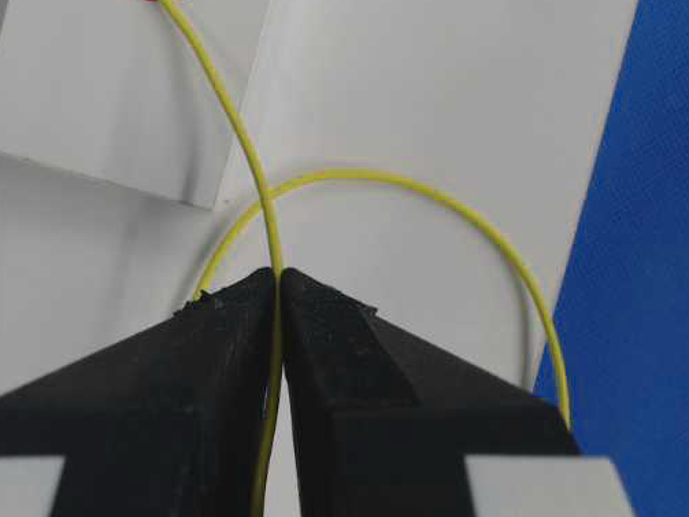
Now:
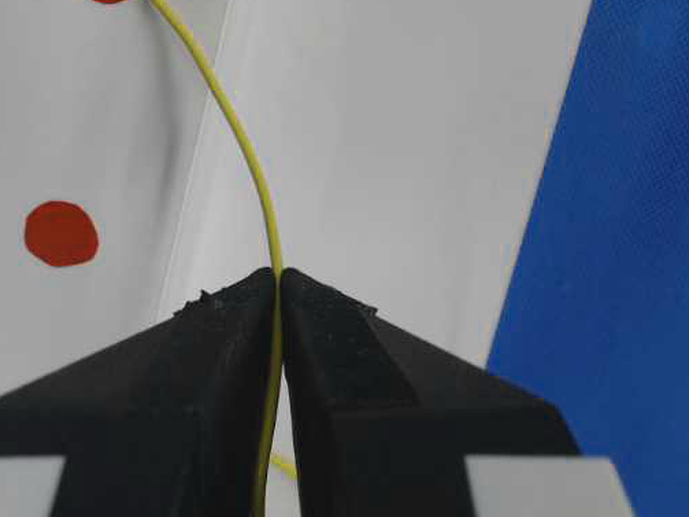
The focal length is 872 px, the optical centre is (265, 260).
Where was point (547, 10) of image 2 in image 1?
out of view
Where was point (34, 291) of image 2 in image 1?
[124, 23]
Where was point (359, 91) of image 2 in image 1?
out of view
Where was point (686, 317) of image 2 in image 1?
out of view
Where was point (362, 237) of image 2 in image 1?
[456, 24]
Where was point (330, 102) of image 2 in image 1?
out of view
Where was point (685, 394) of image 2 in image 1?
out of view
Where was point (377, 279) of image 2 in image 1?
[471, 69]
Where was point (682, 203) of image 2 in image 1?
out of view
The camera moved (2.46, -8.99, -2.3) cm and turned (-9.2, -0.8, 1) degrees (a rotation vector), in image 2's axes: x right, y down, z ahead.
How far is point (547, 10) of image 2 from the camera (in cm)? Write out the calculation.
In image 1: out of view, so can't triangulate
Depth by eye: about 22.4 cm
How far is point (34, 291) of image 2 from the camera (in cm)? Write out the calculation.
In image 1: (124, 23)
Lens distortion: small
With the camera's turn undone = (124, 23) rotated by (9.2, 0.8, -1) degrees = (123, -132)
Disparity in y = -132 - 291 = -423 px
Pixels from centre = -132 - 260 = -392 px
Depth = (focal length * move down - pixels from centre * move ahead) / disparity = (872 * (-8.99) - (-392) * (-2.3)) / (-423) = (-7839.28 - 901.6) / (-423) = -8740.88 / (-423) = 20.7 cm
